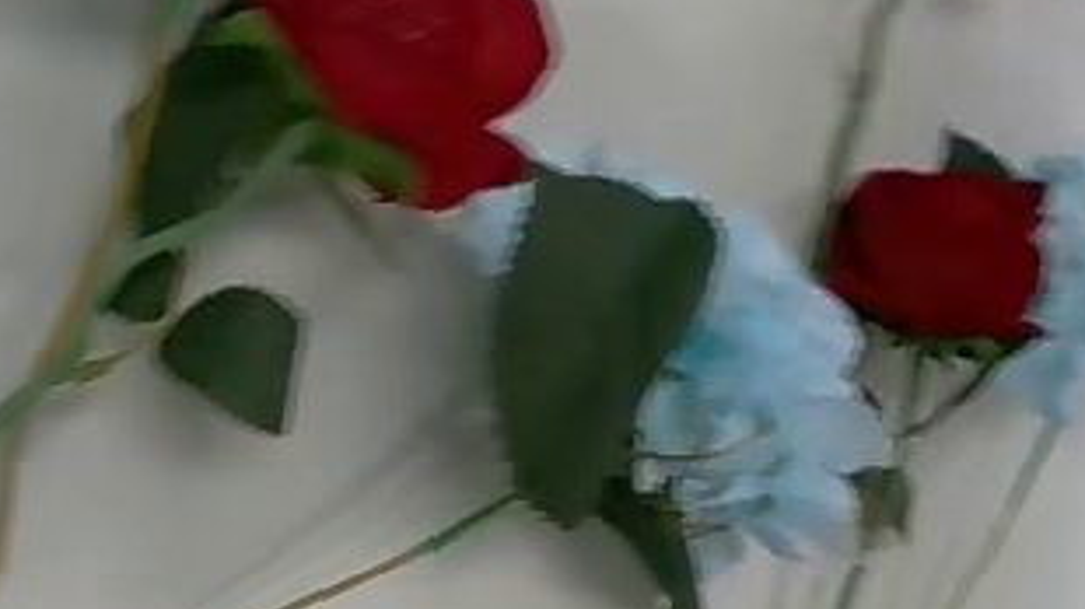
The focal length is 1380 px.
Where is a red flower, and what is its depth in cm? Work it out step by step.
Position in the image: (908, 253)
Edges: (827, 250), (1037, 259)
Span in pixels = sqrt((1037 - 827)**2 + (259 - 250)**2) = 210 px
Physical span ~ 7.5 cm
Distance from the camera = focal length * physical span / span in pixels = 1380 * 7.5 / 210 = 49.3 cm
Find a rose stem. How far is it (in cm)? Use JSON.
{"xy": [439, 540], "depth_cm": 43.2}
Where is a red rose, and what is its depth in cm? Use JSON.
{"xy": [418, 19], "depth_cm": 31.6}
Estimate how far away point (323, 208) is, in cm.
38.7
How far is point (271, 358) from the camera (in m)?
0.33
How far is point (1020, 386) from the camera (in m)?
0.55
